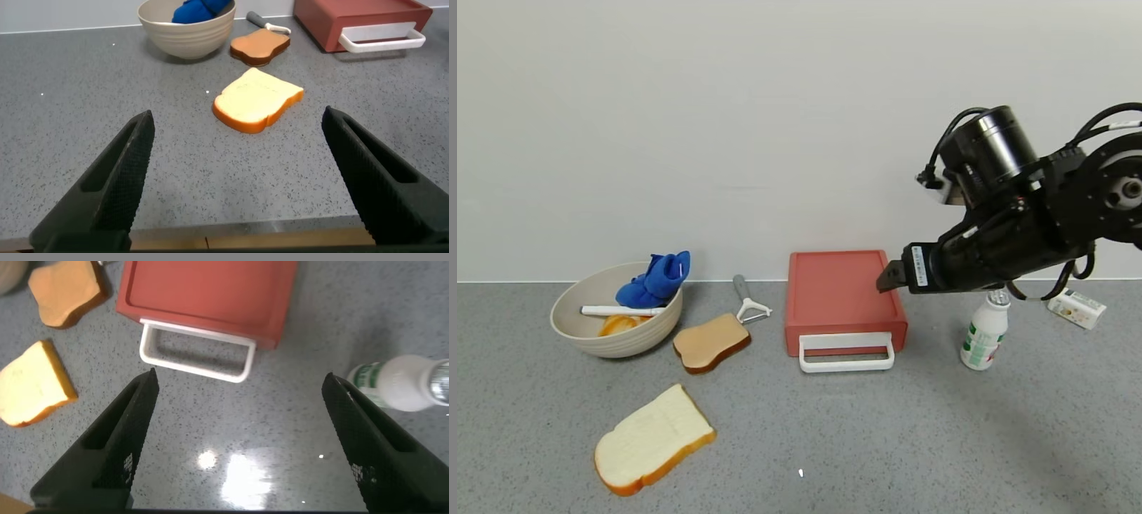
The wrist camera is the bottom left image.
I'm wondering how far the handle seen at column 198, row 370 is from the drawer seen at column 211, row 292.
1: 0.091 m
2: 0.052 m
1
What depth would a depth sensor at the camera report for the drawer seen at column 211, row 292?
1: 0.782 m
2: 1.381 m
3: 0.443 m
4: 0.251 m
4
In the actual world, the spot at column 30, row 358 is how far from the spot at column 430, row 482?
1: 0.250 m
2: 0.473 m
2
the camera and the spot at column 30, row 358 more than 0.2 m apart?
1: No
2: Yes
2
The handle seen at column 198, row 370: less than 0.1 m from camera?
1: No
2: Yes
1
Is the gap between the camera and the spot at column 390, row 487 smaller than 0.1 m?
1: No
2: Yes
2
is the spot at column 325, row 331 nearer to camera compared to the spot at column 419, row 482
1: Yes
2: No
2
